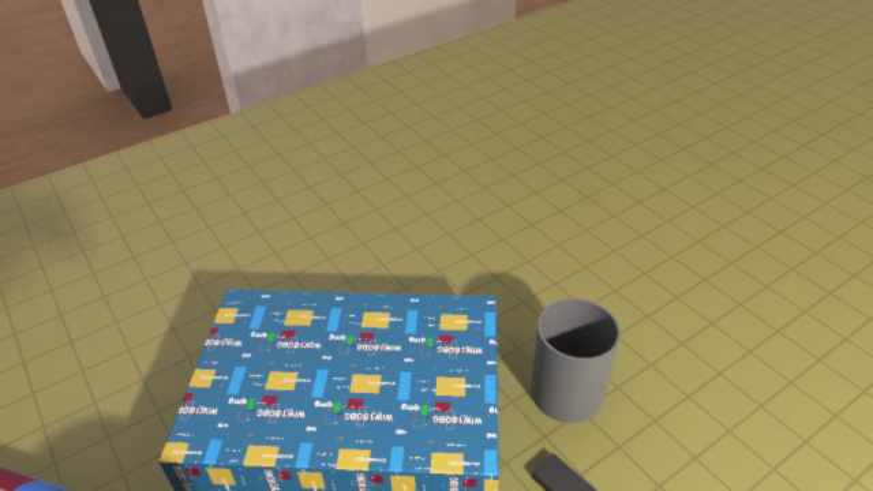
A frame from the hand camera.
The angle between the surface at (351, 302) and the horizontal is 0°.
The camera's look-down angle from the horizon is 42°.
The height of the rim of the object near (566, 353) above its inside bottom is 6 cm.
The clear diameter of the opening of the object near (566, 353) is 5 cm.
